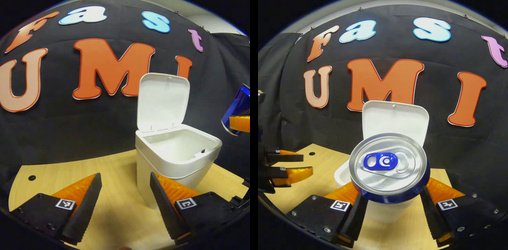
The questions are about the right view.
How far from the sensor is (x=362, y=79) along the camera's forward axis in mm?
390

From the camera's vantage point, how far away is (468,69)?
0.26m

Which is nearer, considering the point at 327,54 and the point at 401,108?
the point at 401,108

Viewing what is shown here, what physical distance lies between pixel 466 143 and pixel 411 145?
437mm

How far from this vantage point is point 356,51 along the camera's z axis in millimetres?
352

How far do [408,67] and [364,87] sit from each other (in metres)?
0.18

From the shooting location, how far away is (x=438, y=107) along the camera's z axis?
1.169 feet

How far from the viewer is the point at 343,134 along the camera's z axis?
0.54m

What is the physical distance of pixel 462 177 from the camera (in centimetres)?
42.9

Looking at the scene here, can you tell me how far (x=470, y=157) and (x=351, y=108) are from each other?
0.62 metres

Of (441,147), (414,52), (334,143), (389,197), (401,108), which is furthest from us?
(334,143)

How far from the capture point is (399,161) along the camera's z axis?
9.0 centimetres

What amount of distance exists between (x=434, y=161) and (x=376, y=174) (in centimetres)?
47.6

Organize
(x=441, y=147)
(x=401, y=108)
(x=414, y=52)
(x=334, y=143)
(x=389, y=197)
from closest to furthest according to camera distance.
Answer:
(x=389, y=197), (x=401, y=108), (x=414, y=52), (x=441, y=147), (x=334, y=143)

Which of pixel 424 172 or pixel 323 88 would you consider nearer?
pixel 424 172

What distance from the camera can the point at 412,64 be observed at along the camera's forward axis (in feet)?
1.04

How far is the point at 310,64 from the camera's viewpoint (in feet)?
1.44

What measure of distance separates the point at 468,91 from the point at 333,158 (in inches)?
29.74

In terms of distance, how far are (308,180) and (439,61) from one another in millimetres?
820

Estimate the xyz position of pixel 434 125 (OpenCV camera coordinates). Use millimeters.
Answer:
(193, 3, 389)

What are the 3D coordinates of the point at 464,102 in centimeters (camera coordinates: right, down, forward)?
(29.1, -9.5, 31.5)

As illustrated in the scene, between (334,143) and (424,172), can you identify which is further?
(334,143)

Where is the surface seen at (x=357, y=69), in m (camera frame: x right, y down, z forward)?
(-0.104, -0.247, 0.378)
